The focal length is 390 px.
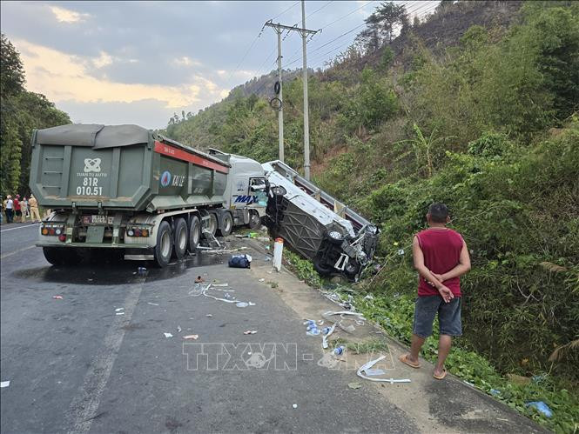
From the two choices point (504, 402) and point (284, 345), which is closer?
point (504, 402)

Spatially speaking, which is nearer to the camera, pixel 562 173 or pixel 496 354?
pixel 496 354

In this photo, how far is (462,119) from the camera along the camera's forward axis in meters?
11.5

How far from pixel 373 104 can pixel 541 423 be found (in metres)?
16.4

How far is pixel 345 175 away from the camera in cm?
1686

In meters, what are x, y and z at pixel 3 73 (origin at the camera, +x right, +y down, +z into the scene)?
(-2.09, -1.05, 2.83)

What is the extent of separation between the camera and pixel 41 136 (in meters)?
6.42

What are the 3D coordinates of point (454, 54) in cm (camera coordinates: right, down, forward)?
(696, -685, 1628)

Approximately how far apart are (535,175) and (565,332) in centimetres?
257

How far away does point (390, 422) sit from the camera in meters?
2.79

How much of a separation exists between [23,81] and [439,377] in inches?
151

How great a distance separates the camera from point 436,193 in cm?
817

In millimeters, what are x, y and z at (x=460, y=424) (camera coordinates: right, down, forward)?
(1225, 1494, 2777)

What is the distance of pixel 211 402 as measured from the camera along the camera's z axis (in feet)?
9.68

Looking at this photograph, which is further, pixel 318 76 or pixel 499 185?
pixel 318 76

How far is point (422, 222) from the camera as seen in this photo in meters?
8.30

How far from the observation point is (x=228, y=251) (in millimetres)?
9555

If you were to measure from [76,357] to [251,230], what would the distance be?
1037 cm

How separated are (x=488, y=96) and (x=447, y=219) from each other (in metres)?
8.06

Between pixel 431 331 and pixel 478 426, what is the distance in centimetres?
90

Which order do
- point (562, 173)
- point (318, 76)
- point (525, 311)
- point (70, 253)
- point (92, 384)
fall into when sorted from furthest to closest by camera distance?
1. point (318, 76)
2. point (70, 253)
3. point (562, 173)
4. point (525, 311)
5. point (92, 384)

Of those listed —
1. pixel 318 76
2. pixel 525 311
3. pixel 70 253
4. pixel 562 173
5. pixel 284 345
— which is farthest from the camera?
pixel 318 76

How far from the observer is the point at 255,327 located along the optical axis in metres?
4.47
